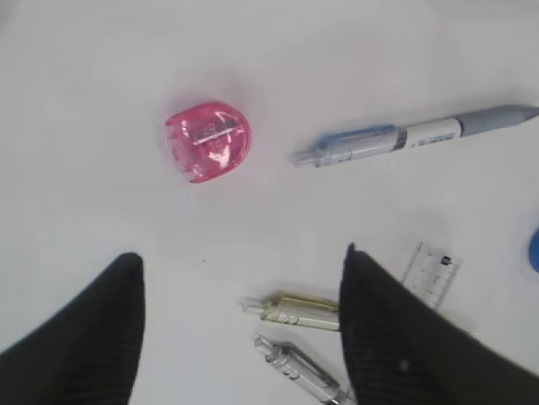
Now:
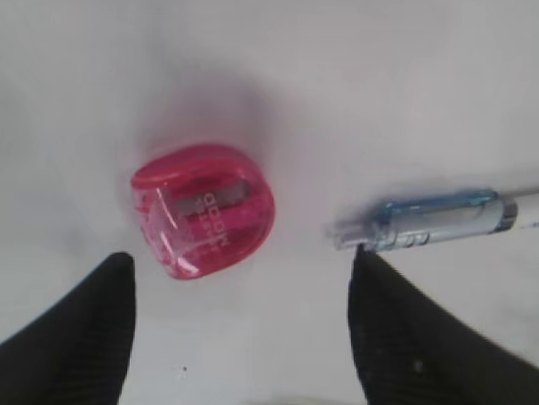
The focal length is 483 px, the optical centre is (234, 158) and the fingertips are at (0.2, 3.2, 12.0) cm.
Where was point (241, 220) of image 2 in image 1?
[231, 140]
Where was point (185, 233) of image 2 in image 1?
[196, 150]
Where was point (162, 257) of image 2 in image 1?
[182, 168]
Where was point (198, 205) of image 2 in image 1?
[205, 130]
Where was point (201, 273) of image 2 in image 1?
[207, 177]
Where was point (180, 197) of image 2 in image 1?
[193, 128]
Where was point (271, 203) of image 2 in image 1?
[249, 130]
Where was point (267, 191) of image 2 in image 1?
[246, 124]
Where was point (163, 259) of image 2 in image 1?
[183, 169]
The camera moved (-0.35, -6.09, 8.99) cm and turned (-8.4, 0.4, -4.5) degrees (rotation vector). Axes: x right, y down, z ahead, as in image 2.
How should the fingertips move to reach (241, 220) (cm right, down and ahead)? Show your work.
Match in image 1: (231, 140)
Lens distortion: small
Corrected for the turn = (231, 140) rotated by (8.4, -0.4, 4.5) degrees = (232, 68)
Parallax in y = 68 - 220 = -152 px
Pixels from centre = 68 - 158 = -90 px
Depth = (focal length * move down - pixels from centre * move ahead) / parallax = (483 * (-6.09) - (-90) * 8.99) / (-152) = (-2941.47 - (-809.1)) / (-152) = -2132.37 / (-152) = 14.0 cm
Right of the camera = (x - centre x) * depth / focal length = (241 - 234) * 14.0 / 483 = 0.2 cm
Down from the camera = (y - centre y) * depth / focal length = (220 - 158) * 14.0 / 483 = 1.8 cm
Offset = (right, down, depth) - fingertips = (0.2, 1.8, 14.0) - (0.2, 3.2, 12.0) = (0.0, -1.4, 2.0) cm
Between the fingers? no
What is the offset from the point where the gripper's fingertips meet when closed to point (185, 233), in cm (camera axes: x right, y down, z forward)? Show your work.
Match in image 1: (196, 150)
Lens distortion: small
Corrected for the turn = (196, 150) rotated by (8.4, -0.4, 4.5) degrees = (196, 75)
Parallax in y = 75 - 233 = -158 px
Pixels from centre = 75 - 158 = -83 px
Depth = (focal length * move down - pixels from centre * move ahead) / parallax = (483 * (-6.09) - (-83) * 8.99) / (-158) = (-2941.47 - (-746.17)) / (-158) = -2195.3 / (-158) = 13.9 cm
Right of the camera = (x - centre x) * depth / focal length = (185 - 234) * 13.9 / 483 = -1.4 cm
Down from the camera = (y - centre y) * depth / focal length = (233 - 158) * 13.9 / 483 = 2.2 cm
Offset = (right, down, depth) - fingertips = (-1.4, 2.2, 13.9) - (0.2, 3.2, 12.0) = (-1.6, -1.0, 1.9) cm
Between the fingers? no
